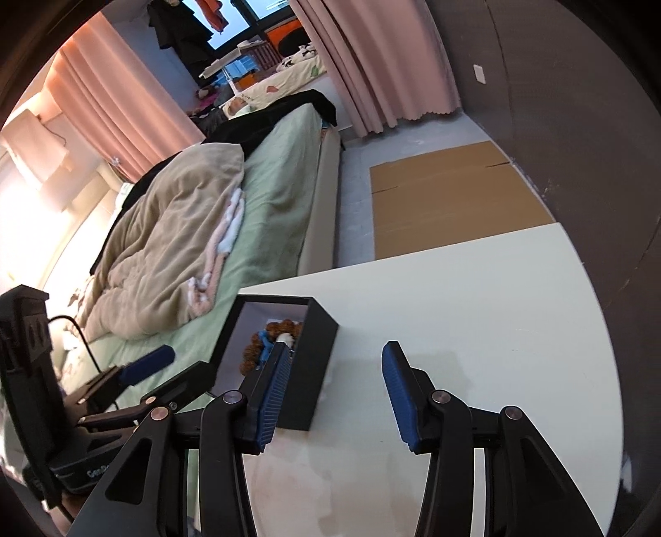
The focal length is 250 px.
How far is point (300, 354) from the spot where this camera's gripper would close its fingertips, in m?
0.082

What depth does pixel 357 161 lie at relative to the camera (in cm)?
132.3

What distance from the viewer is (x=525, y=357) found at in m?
0.161

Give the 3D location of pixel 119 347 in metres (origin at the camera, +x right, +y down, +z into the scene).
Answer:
(-0.576, 0.169, 0.488)

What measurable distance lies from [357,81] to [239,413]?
5.022 ft

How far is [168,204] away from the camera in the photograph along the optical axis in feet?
1.854

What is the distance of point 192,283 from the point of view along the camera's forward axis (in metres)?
0.387

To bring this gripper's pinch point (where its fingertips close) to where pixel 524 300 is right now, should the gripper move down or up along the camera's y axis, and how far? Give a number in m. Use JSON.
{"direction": "up", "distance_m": 0.022}

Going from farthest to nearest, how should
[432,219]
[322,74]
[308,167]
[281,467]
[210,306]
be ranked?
[322,74]
[432,219]
[308,167]
[210,306]
[281,467]

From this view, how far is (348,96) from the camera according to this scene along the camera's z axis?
1.149 meters

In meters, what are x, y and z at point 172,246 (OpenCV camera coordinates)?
(-0.341, -0.080, 0.456)

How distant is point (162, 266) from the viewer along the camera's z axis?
427 millimetres

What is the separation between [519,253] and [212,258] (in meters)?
0.474

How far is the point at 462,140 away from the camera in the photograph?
1.058 m

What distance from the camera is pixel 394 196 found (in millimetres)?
1020

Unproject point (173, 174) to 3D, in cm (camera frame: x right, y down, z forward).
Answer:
(-44.1, -30.1, 55.3)

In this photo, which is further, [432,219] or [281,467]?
[432,219]

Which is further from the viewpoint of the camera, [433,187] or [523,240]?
[433,187]

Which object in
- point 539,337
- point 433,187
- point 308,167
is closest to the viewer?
point 539,337

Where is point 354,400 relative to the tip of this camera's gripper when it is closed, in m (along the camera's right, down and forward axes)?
(0.017, 0.068, 0.084)

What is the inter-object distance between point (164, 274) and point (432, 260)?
1.503 ft

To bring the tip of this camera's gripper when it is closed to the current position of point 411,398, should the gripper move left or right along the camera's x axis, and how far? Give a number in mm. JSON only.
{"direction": "right", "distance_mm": 25}

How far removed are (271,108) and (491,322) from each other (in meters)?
1.245

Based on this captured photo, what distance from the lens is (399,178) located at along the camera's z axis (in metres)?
1.077

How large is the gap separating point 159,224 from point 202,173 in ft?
0.567

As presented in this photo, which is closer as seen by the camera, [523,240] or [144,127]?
[523,240]

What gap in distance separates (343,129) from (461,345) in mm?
1590
